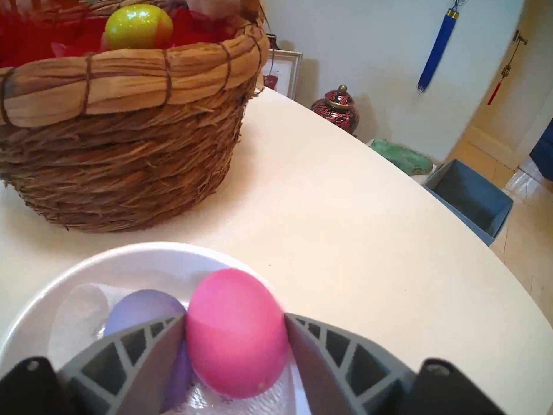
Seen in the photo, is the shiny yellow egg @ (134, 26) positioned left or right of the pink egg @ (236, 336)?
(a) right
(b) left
(b)
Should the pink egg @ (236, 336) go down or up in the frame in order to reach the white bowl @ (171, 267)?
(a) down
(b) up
(b)
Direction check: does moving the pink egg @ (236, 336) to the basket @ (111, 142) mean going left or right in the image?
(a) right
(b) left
(b)
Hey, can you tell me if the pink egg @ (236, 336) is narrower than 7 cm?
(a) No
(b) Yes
(b)
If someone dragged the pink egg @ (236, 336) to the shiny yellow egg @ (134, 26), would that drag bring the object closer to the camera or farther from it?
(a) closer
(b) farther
(b)
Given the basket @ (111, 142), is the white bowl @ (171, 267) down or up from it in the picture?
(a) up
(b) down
(b)
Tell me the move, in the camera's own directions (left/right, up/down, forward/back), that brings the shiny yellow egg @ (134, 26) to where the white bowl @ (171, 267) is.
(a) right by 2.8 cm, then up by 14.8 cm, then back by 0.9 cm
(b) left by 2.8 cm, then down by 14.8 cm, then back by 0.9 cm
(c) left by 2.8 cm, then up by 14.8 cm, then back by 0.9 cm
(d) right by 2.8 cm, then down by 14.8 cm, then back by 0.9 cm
(d)
